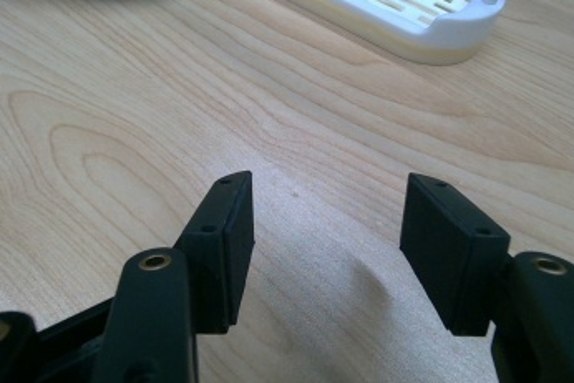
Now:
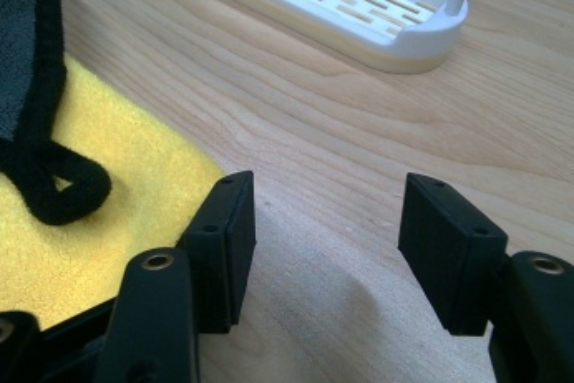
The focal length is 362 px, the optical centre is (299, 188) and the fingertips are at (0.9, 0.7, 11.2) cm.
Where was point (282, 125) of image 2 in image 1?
[310, 114]
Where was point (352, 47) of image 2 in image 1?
[382, 35]
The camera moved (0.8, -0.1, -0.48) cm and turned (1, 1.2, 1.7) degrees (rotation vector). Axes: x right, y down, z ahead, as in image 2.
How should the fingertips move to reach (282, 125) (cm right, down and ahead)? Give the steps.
Same point in image 1: (310, 114)
Lens distortion: small
Corrected for the turn = (310, 114) rotated by (-1, -1.2, -1.7) degrees = (300, 120)
Parallax in x = 300 − 282 = 18 px
Pixels from centre = 300 − 299 = 1 px
Depth = (focal length × move right − pixels from centre × move ahead) / parallax = (362 × 0.8 − 1 × (-0.48)) / 18 = (289.6 − (-0.48)) / 18 = 290.08 / 18 = 16.1 cm
Right of the camera = (x − centre x) × depth / focal length = (282 − 299) × 16.1 / 362 = -0.8 cm
Down from the camera = (y − centre y) × depth / focal length = (125 − 188) × 16.1 / 362 = -2.8 cm
Offset = (right, down, depth) − fingertips = (-0.8, -2.8, 16.1) − (0.9, 0.7, 11.2) = (-1.7, -3.5, 4.9) cm
Between the fingers? no
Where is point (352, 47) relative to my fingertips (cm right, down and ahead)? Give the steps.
Same point in image 1: (382, 35)
Lens distortion: small
Corrected for the turn = (382, 35) rotated by (-1, -1.2, -1.7) degrees = (369, 41)
Parallax in x = 369 − 352 = 17 px
Pixels from centre = 369 − 299 = 70 px
Depth = (focal length × move right − pixels from centre × move ahead) / parallax = (362 × 0.8 − 70 × (-0.48)) / 17 = (289.6 − (-33.6)) / 17 = 323.2 / 17 = 19.0 cm
Right of the camera = (x − centre x) × depth / focal length = (352 − 299) × 19.0 / 362 = 2.8 cm
Down from the camera = (y − centre y) × depth / focal length = (47 − 188) × 19.0 / 362 = -7.4 cm
Offset = (right, down, depth) − fingertips = (2.8, -7.4, 19.0) − (0.9, 0.7, 11.2) = (1.9, -8.1, 7.8) cm
Between the fingers? no
